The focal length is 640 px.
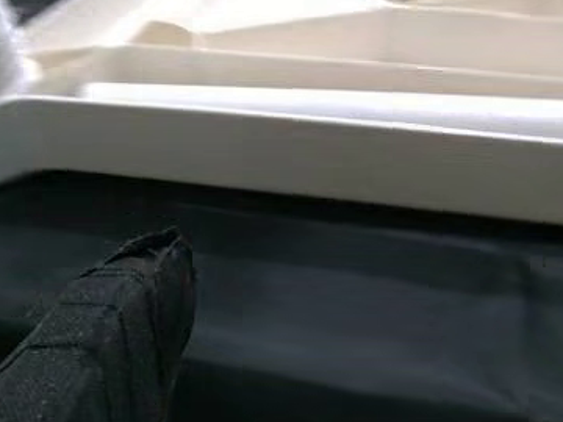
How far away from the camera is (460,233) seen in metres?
0.221

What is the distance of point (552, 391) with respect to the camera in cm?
16.7

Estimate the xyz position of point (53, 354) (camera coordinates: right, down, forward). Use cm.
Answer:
(-2.4, 1.5, 7.1)

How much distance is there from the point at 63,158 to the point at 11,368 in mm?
192

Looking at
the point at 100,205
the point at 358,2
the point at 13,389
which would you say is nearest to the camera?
the point at 13,389

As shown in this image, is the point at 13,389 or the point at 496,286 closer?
the point at 13,389

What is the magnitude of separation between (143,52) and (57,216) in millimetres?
77

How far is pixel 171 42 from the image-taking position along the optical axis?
0.294m

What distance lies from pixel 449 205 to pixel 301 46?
0.382ft

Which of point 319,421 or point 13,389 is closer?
point 13,389

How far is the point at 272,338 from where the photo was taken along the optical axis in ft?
0.622

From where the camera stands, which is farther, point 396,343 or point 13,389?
point 396,343

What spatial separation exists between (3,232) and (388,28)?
0.187 m

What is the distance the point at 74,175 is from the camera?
0.263m

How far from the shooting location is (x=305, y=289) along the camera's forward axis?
205 mm

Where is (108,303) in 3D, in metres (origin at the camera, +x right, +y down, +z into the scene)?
(-0.021, 0.011, 0.080)

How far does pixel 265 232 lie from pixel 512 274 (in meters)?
0.087

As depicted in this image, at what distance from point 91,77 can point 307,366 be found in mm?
153

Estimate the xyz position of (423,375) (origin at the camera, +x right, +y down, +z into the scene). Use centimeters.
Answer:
(4.0, 4.6, 17.5)

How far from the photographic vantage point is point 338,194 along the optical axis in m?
0.232

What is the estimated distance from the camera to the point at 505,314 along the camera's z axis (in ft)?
0.628

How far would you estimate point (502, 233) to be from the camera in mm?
220

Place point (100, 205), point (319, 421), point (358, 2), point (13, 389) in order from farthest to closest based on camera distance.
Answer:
point (358, 2)
point (100, 205)
point (319, 421)
point (13, 389)
